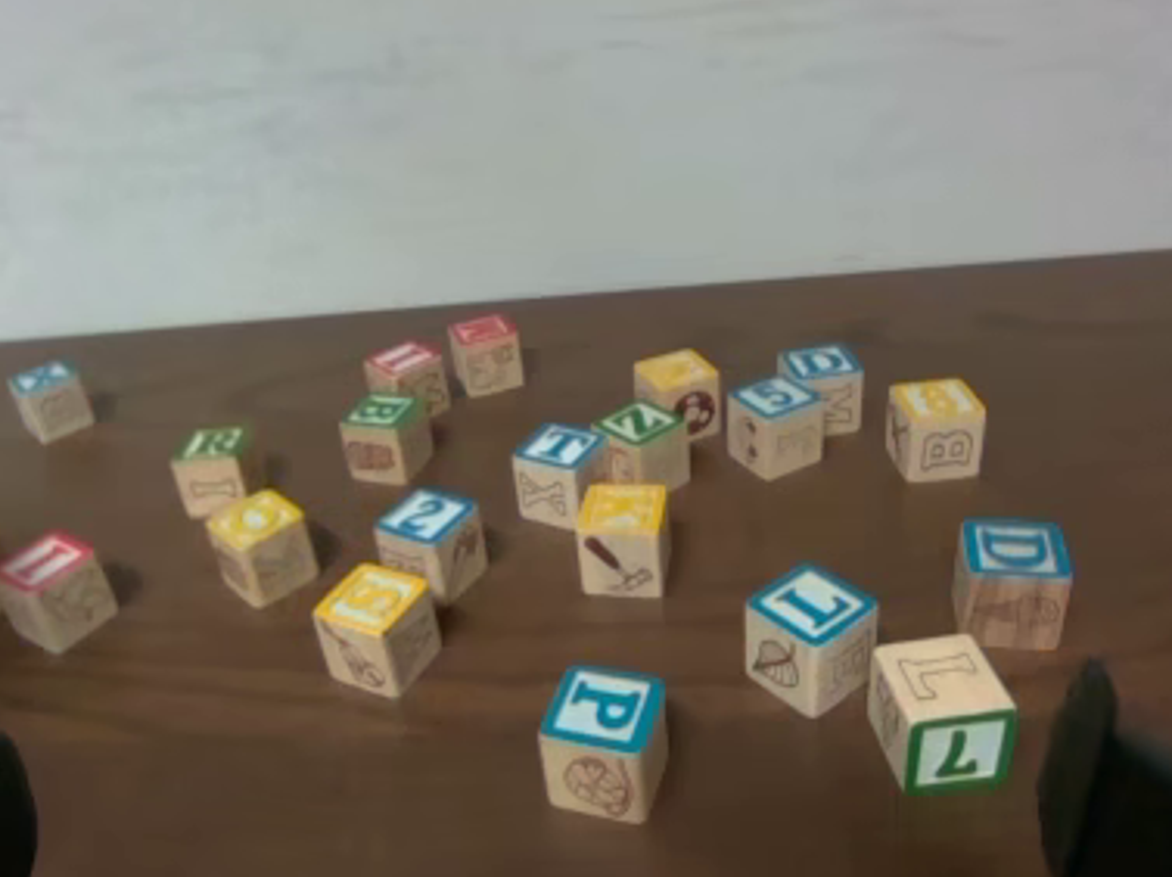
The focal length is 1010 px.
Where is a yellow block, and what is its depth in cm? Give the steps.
Location: (262, 511)
Opposite edges: (220, 536), (289, 502)
Size in the image = √((289 − 220)² + (536 − 502)²) = 77 px
Real size ≈ 2.9 cm
Distance from the camera = focal length × real size / size in the image = 1010 × 2.9 / 77 = 38.0 cm
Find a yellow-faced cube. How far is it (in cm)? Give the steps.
Location: (377, 614)
Opposite edges: (333, 675), (425, 583)
Size in the image = √((425 − 333)² + (675 − 583)²) = 130 px
Real size ≈ 4.7 cm
Distance from the camera = focal length × real size / size in the image = 1010 × 4.7 / 130 = 36.5 cm
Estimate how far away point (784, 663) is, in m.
0.314
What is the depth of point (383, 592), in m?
0.346
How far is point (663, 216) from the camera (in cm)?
59.6
